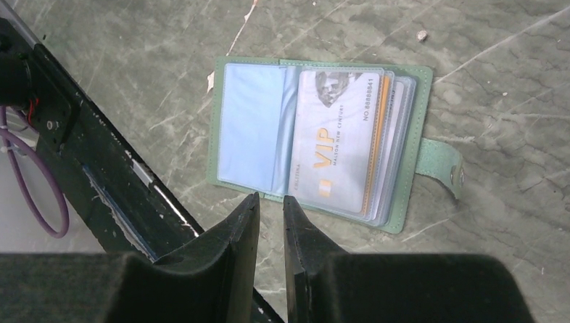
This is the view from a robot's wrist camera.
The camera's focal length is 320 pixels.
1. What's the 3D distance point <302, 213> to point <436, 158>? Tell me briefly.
~4.4 in
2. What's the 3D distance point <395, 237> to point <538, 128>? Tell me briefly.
~3.9 in
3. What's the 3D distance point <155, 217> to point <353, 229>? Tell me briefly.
~7.9 in
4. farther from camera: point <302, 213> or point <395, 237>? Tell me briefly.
Point <395, 237> is further away.
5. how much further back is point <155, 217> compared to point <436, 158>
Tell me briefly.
About 4.9 in.
